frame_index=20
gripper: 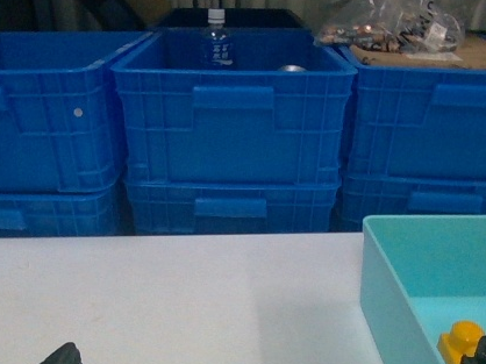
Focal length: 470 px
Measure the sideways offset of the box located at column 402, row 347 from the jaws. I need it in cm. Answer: 12 right
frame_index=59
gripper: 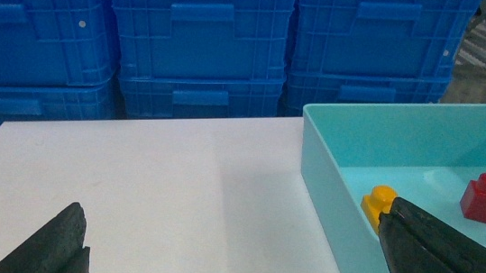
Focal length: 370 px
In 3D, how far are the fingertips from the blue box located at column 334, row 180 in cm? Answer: 29
